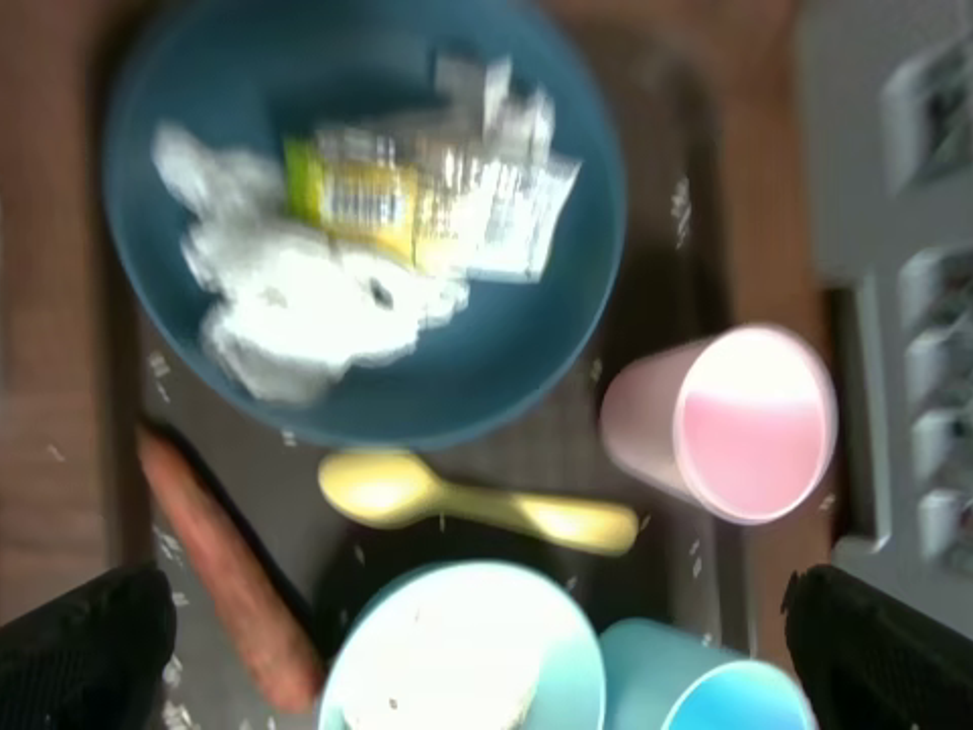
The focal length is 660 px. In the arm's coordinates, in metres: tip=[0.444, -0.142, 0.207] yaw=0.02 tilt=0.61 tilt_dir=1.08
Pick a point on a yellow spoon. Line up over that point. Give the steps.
Yellow spoon: at (382, 487)
Where the gripper would land: (323, 472)
Error right in the image: about 0.025 m
Error up in the image: about -0.006 m
Image right, in the arm's axes = (cos(yaw), sin(yaw)) = (cos(0.02), sin(0.02)) = (1.000, 0.020)
Image up, in the arm's axes = (-sin(yaw), cos(yaw)) = (-0.020, 1.000)
Move = error right * image right + error up * image up = 0.025 * (1.000, 0.020) + (-0.006) * (-0.020, 1.000) = (0.025, -0.005) m
Goal = tip + move = (0.444, -0.142) + (0.025, -0.005) = (0.469, -0.147) m
Distance to move = sqrt(0.025^2 + (-0.005)^2) = 0.025 m
Lined up already (within 0.02 m)? 0.025 >= 0.02, so no
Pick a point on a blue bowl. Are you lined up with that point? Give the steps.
Blue bowl: at (246, 67)
Where the gripper would land: (323, 472)
Error right in the image: about -0.038 m
Error up in the image: about 0.166 m
Image right, in the arm's axes = (cos(yaw), sin(yaw)) = (cos(0.02), sin(0.02)) = (1.000, 0.020)
Image up, in the arm's axes = (-sin(yaw), cos(yaw)) = (-0.020, 1.000)
Move = error right * image right + error up * image up = -0.038 * (1.000, 0.020) + 0.166 * (-0.020, 1.000) = (-0.041, 0.165) m
Goal = tip + move = (0.444, -0.142) + (-0.041, 0.165) = (0.403, 0.023) m
Distance to move = sqrt((-0.041)^2 + 0.165^2) = 0.170 m
Lined up (within 0.02 m)? 0.170 >= 0.02, so no
